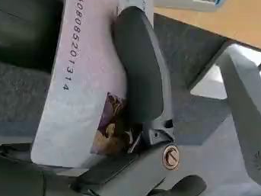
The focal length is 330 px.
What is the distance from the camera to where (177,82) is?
154.0 cm

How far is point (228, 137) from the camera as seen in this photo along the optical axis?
215.2cm

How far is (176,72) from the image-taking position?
148.5 centimetres

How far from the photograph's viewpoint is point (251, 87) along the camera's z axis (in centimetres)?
139.1

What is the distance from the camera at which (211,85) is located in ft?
5.209

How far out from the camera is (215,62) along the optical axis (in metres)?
1.466

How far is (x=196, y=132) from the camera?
1947mm

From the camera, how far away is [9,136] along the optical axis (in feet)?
4.737

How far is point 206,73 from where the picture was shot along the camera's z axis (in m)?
1.501
